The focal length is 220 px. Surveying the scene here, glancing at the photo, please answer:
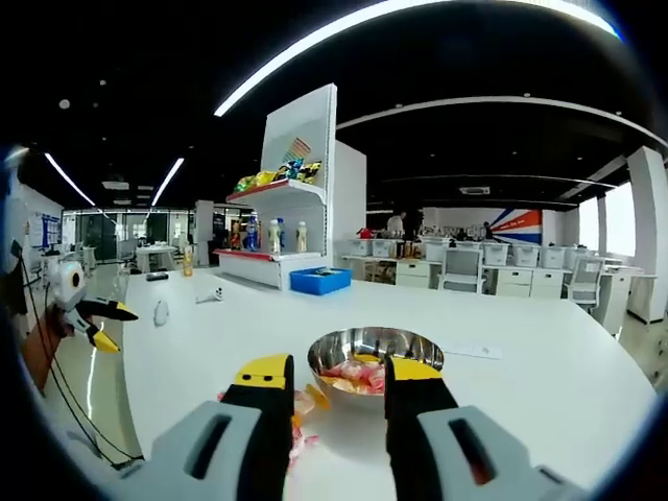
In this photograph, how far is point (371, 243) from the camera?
287.1 cm

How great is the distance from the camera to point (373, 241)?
2837mm

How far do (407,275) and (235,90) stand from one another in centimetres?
283.7

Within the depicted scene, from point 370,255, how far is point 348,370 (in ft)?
8.541

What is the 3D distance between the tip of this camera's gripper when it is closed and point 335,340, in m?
0.253

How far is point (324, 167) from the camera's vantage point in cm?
124.9

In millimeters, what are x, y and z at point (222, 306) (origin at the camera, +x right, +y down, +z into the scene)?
(-459, 209, 723)

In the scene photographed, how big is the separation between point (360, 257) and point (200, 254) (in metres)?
5.734

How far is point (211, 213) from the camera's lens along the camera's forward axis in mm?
6270

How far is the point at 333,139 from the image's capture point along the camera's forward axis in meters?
1.261

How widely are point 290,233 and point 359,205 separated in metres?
2.471

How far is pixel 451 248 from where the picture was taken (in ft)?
7.001

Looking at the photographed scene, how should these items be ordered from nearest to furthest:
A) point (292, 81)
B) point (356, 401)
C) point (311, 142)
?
1. point (356, 401)
2. point (311, 142)
3. point (292, 81)

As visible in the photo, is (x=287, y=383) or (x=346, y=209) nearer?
(x=287, y=383)

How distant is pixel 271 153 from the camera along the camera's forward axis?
60.42 inches

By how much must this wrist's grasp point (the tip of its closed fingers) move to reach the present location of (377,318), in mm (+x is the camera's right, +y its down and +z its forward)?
(93, 159, 542)

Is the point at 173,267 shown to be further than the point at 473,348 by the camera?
Yes

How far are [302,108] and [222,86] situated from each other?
1.510 m

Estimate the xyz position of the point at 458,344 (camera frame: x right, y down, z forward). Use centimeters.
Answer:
(28.4, 23.3, 45.8)

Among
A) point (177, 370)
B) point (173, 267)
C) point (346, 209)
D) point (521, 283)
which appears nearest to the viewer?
point (177, 370)

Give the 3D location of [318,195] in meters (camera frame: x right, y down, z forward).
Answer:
(-0.142, -0.309, 1.197)

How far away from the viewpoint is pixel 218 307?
706 mm

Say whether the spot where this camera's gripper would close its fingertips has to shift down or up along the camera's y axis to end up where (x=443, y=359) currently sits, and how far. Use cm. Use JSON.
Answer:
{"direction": "down", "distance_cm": 9.9}

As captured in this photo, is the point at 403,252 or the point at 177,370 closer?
the point at 177,370

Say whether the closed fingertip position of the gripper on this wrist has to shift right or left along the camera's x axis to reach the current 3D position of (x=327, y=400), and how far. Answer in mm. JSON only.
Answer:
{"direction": "left", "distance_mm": 38}

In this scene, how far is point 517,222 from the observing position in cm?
528.6

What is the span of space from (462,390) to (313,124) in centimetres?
153.4
